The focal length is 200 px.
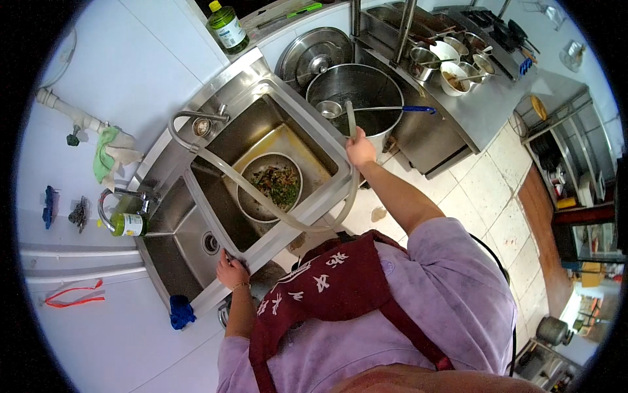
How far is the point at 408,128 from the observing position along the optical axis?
41.56 inches

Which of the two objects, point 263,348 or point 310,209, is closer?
point 263,348

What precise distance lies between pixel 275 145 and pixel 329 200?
1.474 ft

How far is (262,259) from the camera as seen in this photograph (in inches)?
22.64

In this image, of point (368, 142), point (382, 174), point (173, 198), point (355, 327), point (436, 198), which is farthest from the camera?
point (436, 198)

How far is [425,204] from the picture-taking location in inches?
14.08

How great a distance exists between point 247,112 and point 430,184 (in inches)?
53.85

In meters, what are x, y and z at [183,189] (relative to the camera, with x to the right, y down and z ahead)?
(-0.656, -0.072, 0.766)

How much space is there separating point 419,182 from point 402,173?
155mm

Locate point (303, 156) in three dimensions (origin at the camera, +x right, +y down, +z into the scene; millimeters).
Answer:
(-91, -207, 834)

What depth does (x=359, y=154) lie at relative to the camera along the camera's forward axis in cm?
50.7

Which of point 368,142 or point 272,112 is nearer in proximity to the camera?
point 368,142

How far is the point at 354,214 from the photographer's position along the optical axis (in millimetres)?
1501

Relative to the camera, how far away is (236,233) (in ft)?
2.802

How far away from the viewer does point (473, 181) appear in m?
1.397

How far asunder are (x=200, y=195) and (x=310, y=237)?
94.3 cm

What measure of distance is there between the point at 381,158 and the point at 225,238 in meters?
1.246

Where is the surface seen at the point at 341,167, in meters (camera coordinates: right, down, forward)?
(0.048, -0.108, 0.574)

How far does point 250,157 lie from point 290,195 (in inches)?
10.95

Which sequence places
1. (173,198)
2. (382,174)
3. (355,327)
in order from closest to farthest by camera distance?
(355,327), (382,174), (173,198)

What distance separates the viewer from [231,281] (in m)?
0.540

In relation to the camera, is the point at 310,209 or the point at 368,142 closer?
the point at 368,142

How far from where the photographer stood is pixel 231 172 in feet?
1.620
